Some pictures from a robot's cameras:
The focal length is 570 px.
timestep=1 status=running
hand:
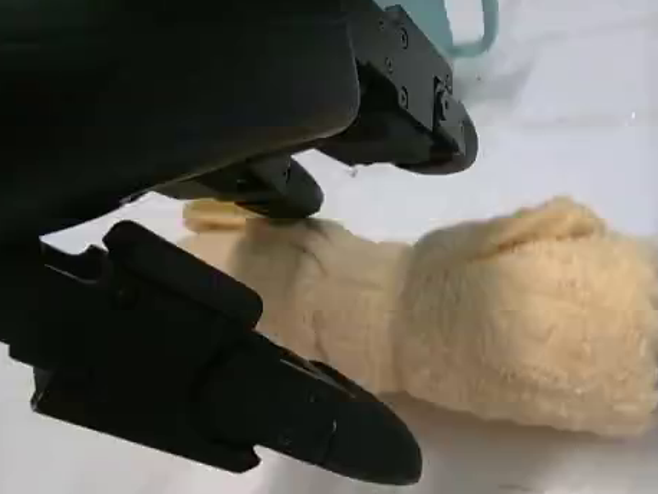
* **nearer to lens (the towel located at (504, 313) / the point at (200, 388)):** The point at (200, 388)
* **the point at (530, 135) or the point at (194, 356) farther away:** The point at (530, 135)
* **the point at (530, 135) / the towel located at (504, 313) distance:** 16.6 cm
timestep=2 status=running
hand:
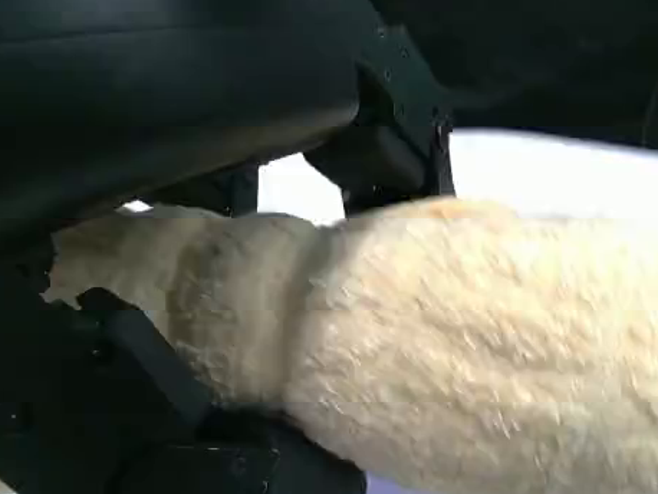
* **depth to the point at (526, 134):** 75.8 cm
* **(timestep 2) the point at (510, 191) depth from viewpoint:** 40.5 cm
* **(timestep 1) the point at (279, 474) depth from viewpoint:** 20.1 cm
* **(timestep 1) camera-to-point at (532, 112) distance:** 29.4 cm
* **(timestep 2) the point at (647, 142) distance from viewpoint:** 73.6 cm
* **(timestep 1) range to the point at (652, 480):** 15.1 cm
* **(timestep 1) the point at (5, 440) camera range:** 27.7 cm
